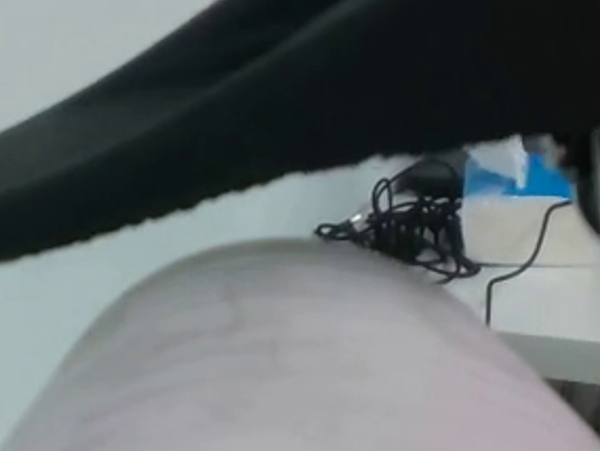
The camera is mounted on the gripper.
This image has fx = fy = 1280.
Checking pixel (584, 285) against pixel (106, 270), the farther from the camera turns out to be pixel (584, 285).
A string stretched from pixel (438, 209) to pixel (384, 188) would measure five centimetres.
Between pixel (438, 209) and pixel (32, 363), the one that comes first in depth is pixel (32, 363).
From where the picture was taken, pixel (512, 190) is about ninety-eight centimetres away.
